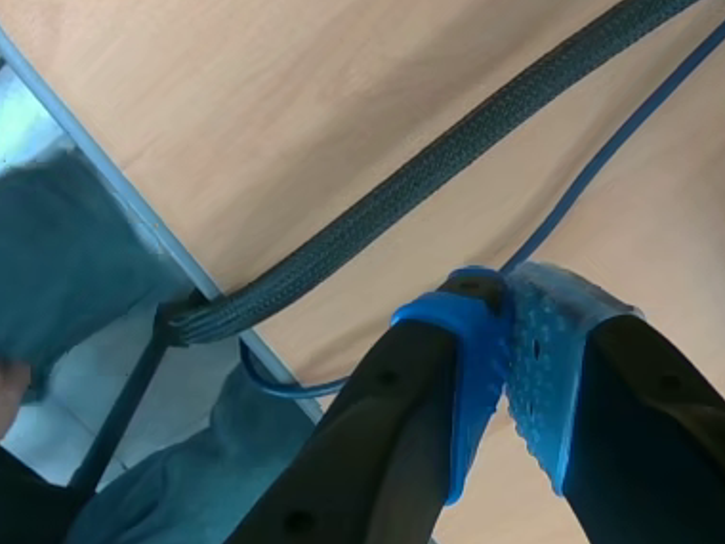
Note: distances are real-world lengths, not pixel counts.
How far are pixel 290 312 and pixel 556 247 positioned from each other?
11.6 cm

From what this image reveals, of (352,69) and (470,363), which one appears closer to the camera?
(470,363)

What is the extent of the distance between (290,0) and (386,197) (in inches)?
3.09

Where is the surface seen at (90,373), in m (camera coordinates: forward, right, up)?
(1.139, -0.394, -0.148)

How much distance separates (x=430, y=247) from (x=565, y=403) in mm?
206

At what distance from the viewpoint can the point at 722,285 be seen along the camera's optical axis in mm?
320

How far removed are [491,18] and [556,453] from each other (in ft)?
0.672

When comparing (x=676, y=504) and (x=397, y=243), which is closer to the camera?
(x=676, y=504)

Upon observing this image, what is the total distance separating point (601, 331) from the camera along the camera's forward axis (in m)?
0.100

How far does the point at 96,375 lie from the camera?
1.140 m

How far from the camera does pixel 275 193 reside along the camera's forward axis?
0.302m

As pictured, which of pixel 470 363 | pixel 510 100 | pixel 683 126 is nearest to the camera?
pixel 470 363

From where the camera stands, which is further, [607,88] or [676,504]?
[607,88]

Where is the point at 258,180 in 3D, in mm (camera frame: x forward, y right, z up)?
(300, -40, 36)

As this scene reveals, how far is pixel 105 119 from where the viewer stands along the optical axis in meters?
0.290

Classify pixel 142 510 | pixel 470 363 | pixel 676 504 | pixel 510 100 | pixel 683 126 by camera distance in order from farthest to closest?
pixel 142 510 → pixel 683 126 → pixel 510 100 → pixel 470 363 → pixel 676 504

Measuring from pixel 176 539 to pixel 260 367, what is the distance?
0.362 meters

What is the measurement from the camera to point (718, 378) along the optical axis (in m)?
0.339

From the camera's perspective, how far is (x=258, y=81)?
285 millimetres

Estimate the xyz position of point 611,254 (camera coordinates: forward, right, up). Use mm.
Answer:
(314, 107, 7)

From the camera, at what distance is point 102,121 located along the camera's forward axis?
291 millimetres

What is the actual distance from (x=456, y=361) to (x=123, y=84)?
22.4 cm

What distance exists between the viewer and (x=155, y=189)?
30.2 cm
